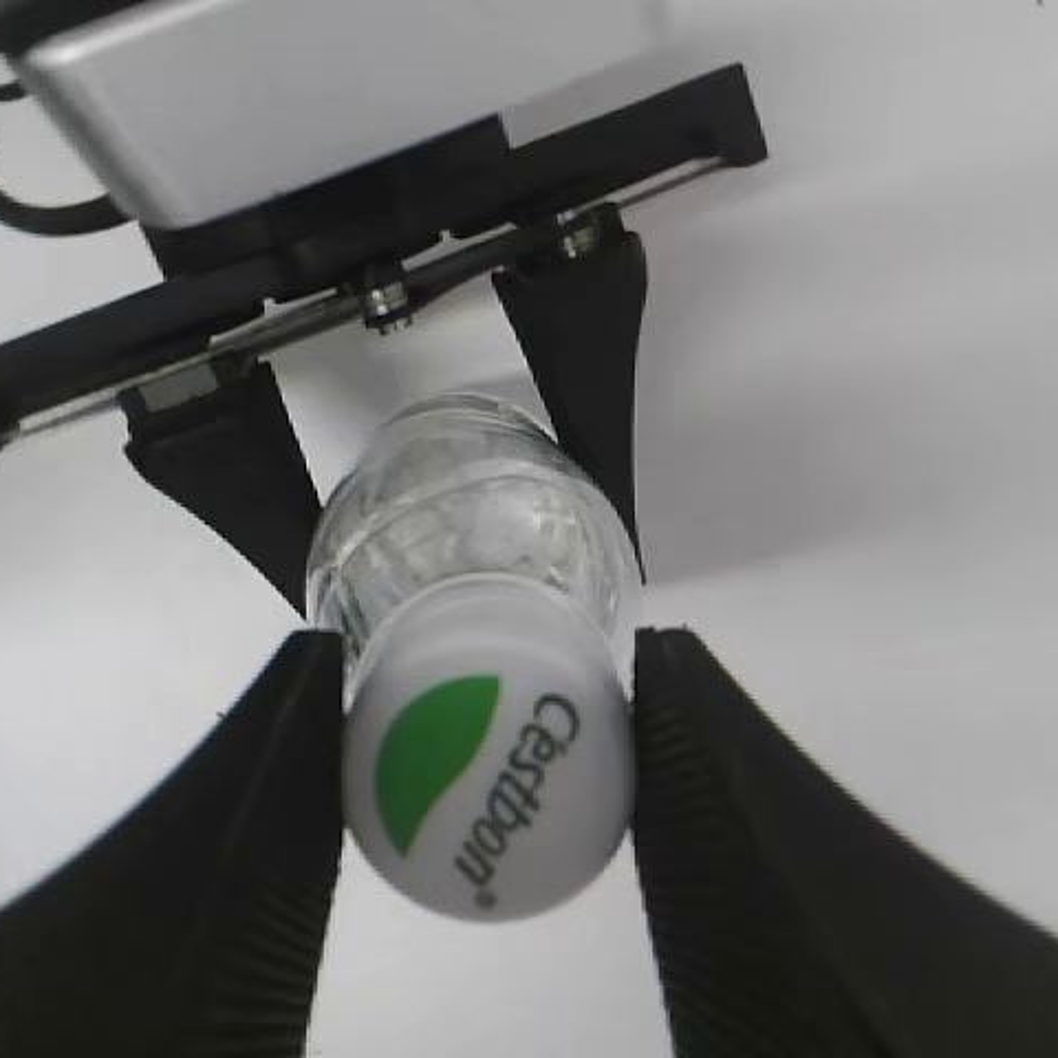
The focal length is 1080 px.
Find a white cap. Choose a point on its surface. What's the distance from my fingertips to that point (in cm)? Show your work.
Where the fingertips would meet: at (492, 715), depth ~ 12.1 cm
White cap: at (490, 759), depth ~ 10.6 cm
Ahead = object depth - fingertip depth = 10.6 - 12.1 = -1.5 cm
Right of the fingertips ~ 0.0 cm
Down from the fingertips ~ 0.1 cm
Straight-line distance = sqrt(ahead**2 + right**2 + down**2) = sqrt((-1.5)**2 + 0.0**2 + 0.1**2) = 1.5 cm
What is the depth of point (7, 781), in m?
0.292
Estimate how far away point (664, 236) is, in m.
0.283
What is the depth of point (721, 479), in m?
0.288
